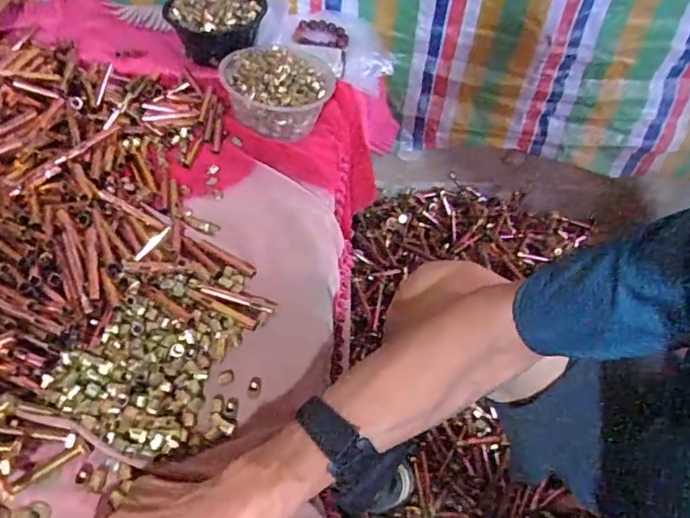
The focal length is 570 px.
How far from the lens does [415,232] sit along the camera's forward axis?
1.257 meters

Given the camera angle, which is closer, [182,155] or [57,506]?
[57,506]

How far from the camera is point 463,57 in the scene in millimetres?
1148

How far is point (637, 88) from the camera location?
114.9 centimetres

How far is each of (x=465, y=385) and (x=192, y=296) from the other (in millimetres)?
323

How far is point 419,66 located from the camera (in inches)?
46.04

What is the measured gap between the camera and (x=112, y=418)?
1.641 feet

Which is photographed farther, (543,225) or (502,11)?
(543,225)

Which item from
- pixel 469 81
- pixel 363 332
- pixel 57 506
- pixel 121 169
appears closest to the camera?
pixel 57 506

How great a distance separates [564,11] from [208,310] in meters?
0.868

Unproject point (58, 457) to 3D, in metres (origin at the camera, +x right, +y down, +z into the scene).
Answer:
(-0.248, 0.171, 0.487)

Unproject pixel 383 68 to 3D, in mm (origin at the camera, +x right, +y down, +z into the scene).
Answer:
(72, -355, 1052)

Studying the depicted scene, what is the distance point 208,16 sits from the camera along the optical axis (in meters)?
0.930

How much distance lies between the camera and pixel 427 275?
0.555m

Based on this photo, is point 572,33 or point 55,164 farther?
point 572,33

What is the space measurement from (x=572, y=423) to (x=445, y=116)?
2.159 feet

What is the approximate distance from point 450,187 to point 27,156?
1019 mm

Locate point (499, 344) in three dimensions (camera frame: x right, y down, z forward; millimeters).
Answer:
(113, 63, 414)

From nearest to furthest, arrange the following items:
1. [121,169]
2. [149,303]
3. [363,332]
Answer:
[149,303], [121,169], [363,332]

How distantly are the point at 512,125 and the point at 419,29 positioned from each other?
0.936ft

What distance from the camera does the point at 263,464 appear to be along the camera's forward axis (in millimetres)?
404

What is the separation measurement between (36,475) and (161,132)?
488 mm

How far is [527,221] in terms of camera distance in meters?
1.352
